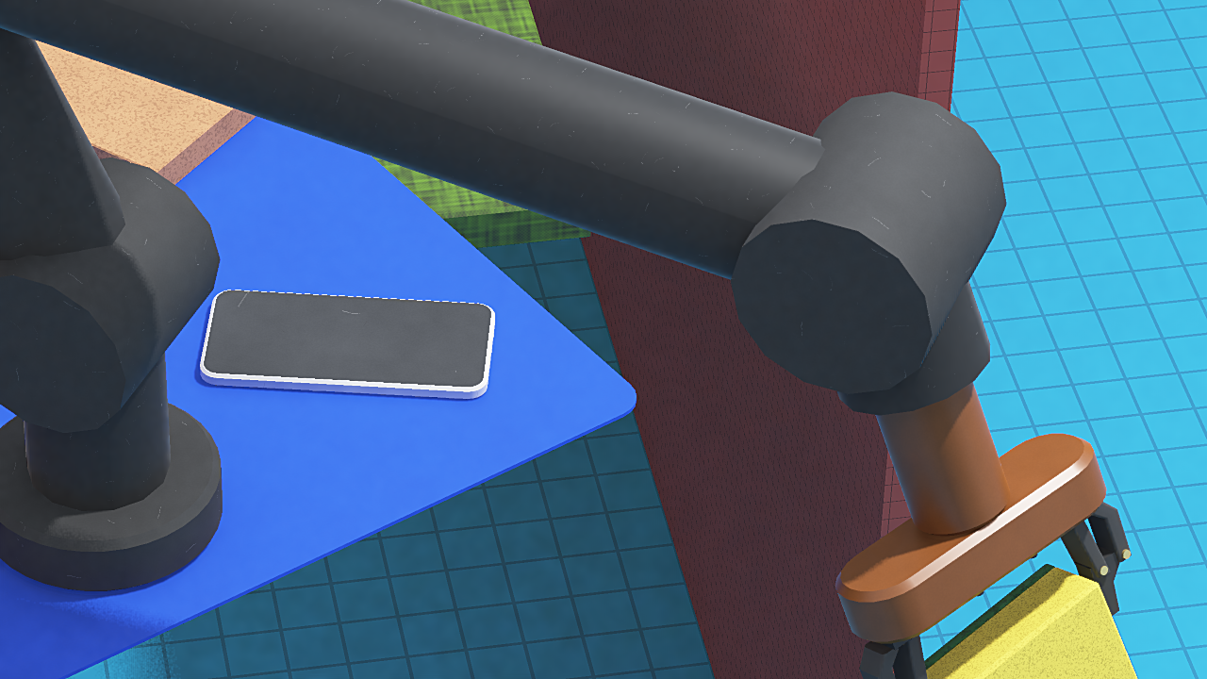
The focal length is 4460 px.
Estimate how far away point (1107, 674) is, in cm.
213.6
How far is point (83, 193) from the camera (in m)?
2.176
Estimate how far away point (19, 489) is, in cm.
228.2
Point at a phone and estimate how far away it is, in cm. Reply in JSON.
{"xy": [348, 344], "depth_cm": 241.9}
